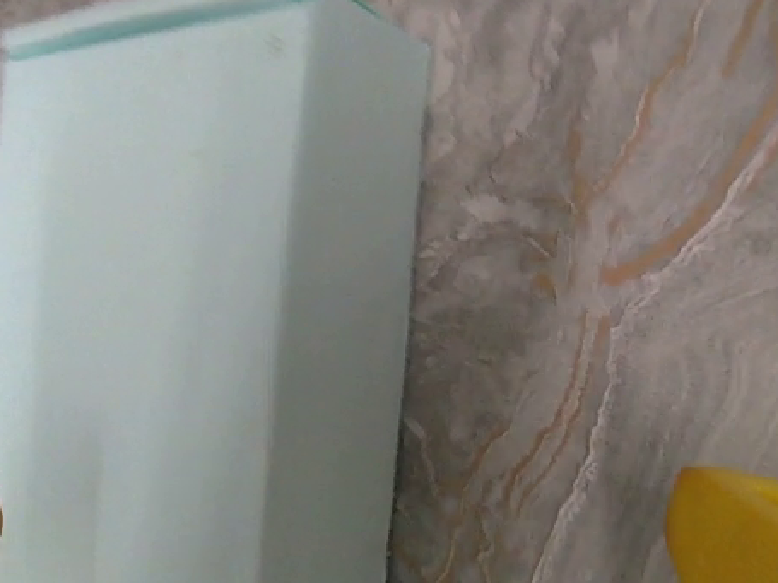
Operator: would 6 centimetres of forward travel leave the gripper short of the paper box near (194,329)
(yes/no)
Robot: no
Operator: Does aligning the hand with the paper box near (194,329) involve moving right? (yes/no)
Robot: no
